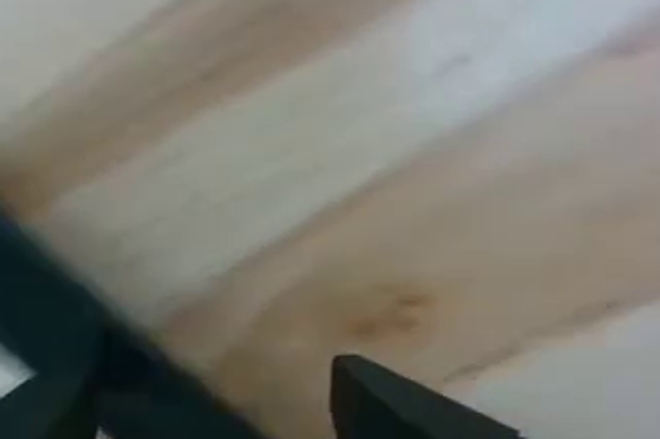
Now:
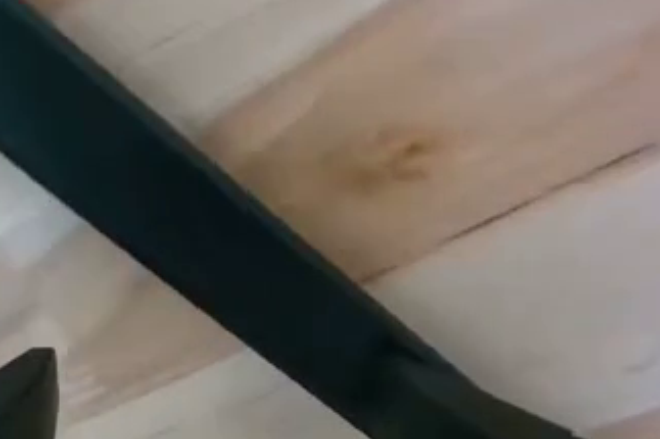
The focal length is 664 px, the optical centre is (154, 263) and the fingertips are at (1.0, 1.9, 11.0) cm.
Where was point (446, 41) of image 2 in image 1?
[432, 207]
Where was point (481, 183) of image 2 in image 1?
[471, 331]
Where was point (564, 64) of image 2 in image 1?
[539, 227]
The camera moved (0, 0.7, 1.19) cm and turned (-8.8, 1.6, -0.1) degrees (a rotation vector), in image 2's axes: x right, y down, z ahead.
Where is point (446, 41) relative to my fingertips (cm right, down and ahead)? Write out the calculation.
Same point in image 1: (432, 207)
Lens distortion: small
Corrected for the turn = (432, 207) rotated by (8.8, -1.6, 0.1) degrees = (417, 104)
Shift in y = 104 - 41 = 63 px
Pixels from centre = 104 - 263 = -159 px
Depth = (focal length * move down - pixels from centre * move ahead) / shift = (664 * 0.7 - (-159) * 1.19) / 63 = (464.8 - (-189.21)) / 63 = 654.01 / 63 = 10.4 cm
Right of the camera = (x - centre x) * depth / focal length = (446 - 154) * 10.4 / 664 = 4.6 cm
Down from the camera = (y - centre y) * depth / focal length = (41 - 263) * 10.4 / 664 = -3.5 cm
Offset = (right, down, depth) - fingertips = (4.6, -3.5, 10.4) - (1.0, 1.9, 11.0) = (3.6, -5.4, -0.6) cm
Between the fingers? no
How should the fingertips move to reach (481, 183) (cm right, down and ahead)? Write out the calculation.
Same point in image 1: (471, 331)
Lens distortion: small
Corrected for the turn = (471, 331) rotated by (8.8, -1.6, 0.1) degrees = (447, 229)
Shift in y = 229 - 183 = 46 px
Pixels from centre = 229 - 263 = -34 px
Depth = (focal length * move down - pixels from centre * move ahead) / shift = (664 * 0.7 - (-34) * 1.19) / 46 = (464.8 - (-40.46)) / 46 = 505.26 / 46 = 11.0 cm
Right of the camera = (x - centre x) * depth / focal length = (481 - 154) * 11.0 / 664 = 5.4 cm
Down from the camera = (y - centre y) * depth / focal length = (183 - 263) * 11.0 / 664 = -1.3 cm
Offset = (right, down, depth) - fingertips = (5.4, -1.3, 11.0) - (1.0, 1.9, 11.0) = (4.4, -3.2, 0.0) cm
Between the fingers? no
